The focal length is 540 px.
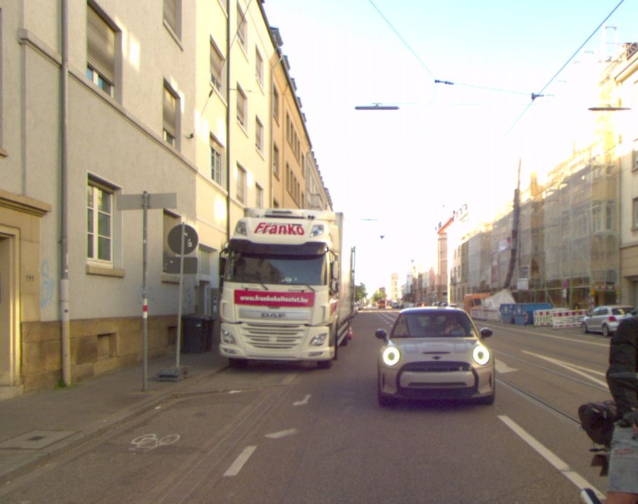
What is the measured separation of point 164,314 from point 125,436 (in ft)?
25.3

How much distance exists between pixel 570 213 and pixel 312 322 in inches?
1067

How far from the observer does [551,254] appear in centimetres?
3588

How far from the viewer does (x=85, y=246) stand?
1079 centimetres

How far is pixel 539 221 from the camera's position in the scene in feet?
143

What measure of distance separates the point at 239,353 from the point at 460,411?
216 inches

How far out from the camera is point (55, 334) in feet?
31.4

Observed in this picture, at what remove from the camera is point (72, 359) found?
397 inches

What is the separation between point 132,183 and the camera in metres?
12.8

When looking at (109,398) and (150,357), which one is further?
(150,357)

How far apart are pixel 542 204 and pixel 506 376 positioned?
33.4 m

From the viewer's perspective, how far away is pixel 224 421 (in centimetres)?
765

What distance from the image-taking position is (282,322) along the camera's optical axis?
11.6 metres

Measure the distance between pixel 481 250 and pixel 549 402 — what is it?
53425mm

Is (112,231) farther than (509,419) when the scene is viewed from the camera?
Yes

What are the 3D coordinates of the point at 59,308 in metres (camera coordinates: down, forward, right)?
(0.99, 9.63, -4.22)

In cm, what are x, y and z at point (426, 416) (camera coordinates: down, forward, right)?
(238, 739, 159)

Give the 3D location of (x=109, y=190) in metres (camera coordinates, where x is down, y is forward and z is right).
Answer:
(-1.18, 11.91, -4.14)

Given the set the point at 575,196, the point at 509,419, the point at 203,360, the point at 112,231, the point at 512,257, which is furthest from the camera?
the point at 512,257

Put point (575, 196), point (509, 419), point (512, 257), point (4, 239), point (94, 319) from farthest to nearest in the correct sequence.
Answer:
point (512, 257)
point (575, 196)
point (94, 319)
point (4, 239)
point (509, 419)

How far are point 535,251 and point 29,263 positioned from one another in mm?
41603

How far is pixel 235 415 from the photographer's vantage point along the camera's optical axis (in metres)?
8.05
